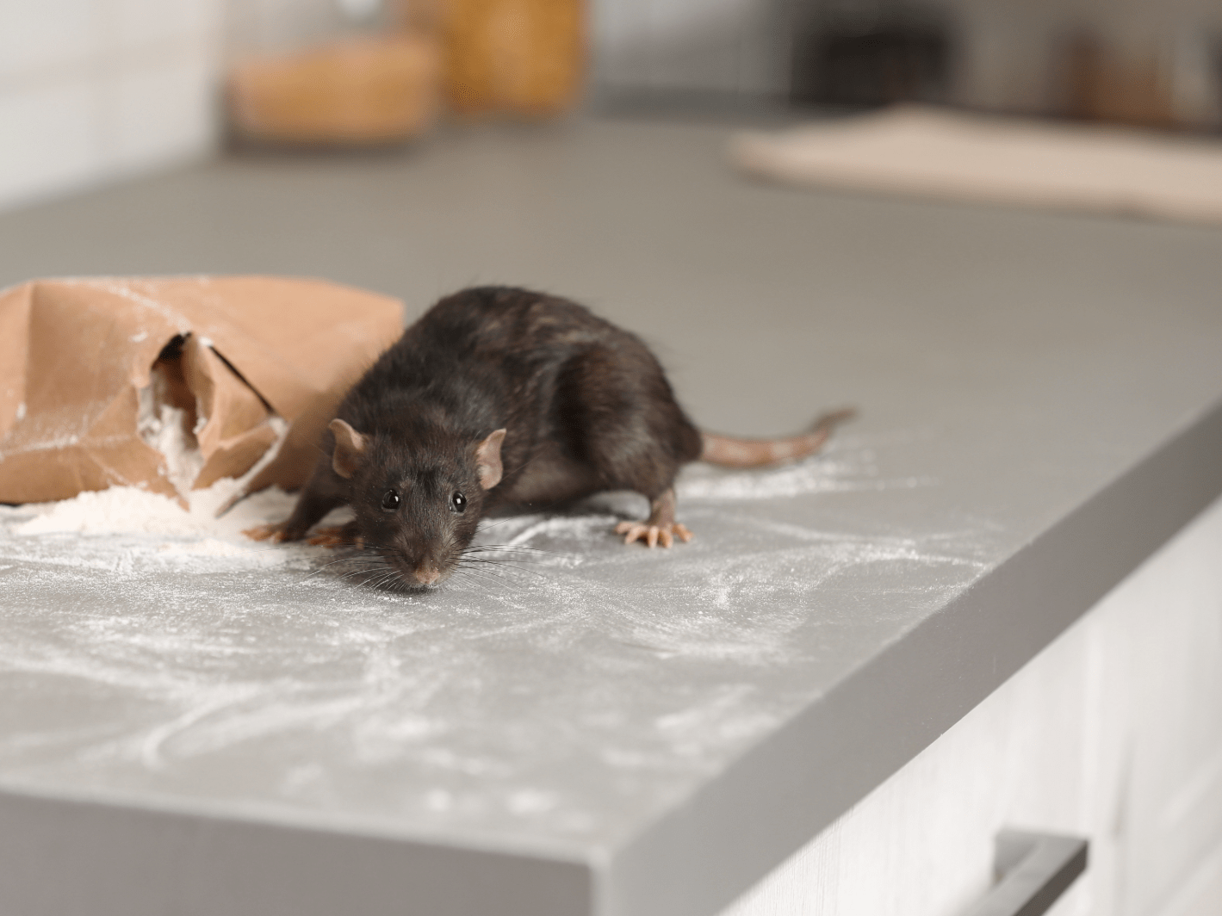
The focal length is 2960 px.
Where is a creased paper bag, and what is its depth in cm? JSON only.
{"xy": [83, 387], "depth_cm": 87.9}
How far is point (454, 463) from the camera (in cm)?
83.1
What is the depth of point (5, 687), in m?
0.729
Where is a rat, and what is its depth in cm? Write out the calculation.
Pixel: (505, 430)
Opposite edges: (252, 529), (847, 410)
Apparent size = √((847 − 252)² + (529 − 410)²) = 607 px
Physical size ≈ 17.8 cm
Distance from the camera = focal length × physical size / apparent size = 2960 × 17.8 / 607 = 86.8 cm
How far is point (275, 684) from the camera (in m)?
0.734
